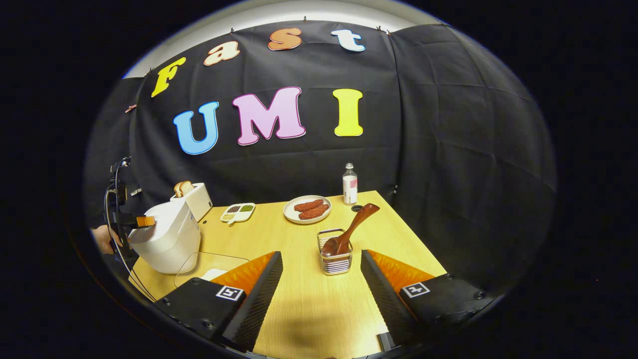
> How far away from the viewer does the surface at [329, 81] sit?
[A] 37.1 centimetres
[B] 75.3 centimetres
[B]
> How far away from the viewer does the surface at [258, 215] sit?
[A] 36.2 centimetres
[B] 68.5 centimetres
[B]
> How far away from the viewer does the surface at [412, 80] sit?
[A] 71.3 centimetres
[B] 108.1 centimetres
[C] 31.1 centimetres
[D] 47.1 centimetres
[A]
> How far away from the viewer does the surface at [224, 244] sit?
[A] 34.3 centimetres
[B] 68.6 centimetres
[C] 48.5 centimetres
[C]
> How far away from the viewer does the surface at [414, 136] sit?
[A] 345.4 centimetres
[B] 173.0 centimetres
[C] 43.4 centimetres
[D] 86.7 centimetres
[D]
